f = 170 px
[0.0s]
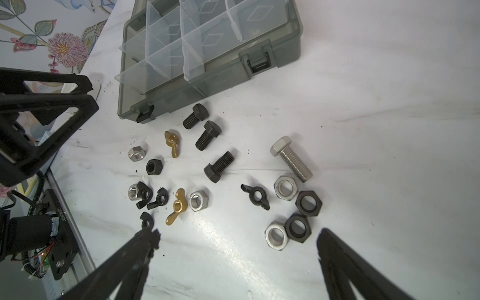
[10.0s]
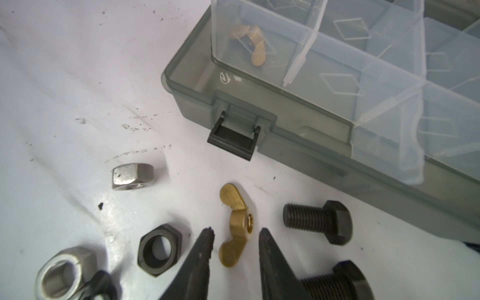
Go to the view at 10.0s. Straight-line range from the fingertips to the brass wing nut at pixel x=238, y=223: 15 millimetres.
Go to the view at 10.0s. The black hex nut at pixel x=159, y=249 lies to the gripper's left.
